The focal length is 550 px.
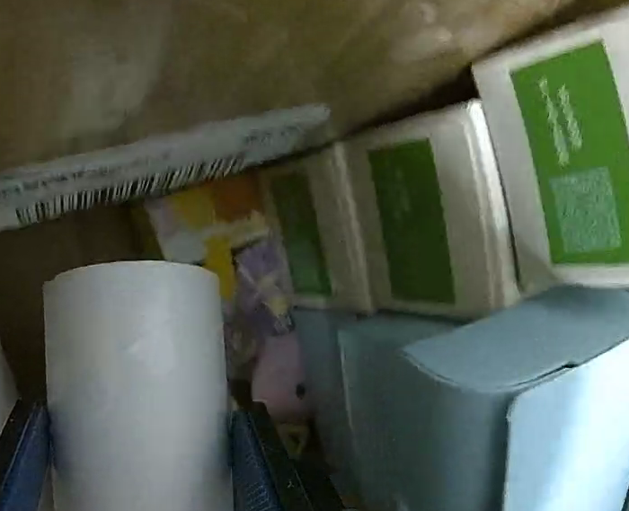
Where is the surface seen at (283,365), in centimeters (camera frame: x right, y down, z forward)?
(-1.0, 3.9, 19.3)

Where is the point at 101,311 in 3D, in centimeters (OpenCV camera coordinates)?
(-4.0, 1.1, 9.8)

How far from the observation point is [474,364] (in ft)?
0.35

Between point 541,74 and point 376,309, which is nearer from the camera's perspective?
point 541,74

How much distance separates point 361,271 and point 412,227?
0.03 m

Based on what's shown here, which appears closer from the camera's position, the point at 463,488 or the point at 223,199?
the point at 463,488

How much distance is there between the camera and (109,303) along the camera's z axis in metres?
0.10

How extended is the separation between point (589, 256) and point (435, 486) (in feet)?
0.19

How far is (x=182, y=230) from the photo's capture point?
17.4 centimetres

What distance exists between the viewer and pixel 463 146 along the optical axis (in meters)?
0.13

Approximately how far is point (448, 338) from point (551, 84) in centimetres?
5.9

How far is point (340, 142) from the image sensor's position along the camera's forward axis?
15.9 centimetres

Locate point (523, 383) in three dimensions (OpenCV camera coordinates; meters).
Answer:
(0.039, 0.022, 0.093)

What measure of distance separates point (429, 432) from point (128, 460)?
0.207 feet

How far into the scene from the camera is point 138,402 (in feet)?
0.33

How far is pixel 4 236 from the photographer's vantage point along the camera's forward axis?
0.492 ft

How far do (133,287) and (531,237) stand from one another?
0.284 feet

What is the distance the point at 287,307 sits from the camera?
0.19 metres

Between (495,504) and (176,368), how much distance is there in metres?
0.07

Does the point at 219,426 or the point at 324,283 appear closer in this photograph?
the point at 219,426

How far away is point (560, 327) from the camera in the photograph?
0.354 ft
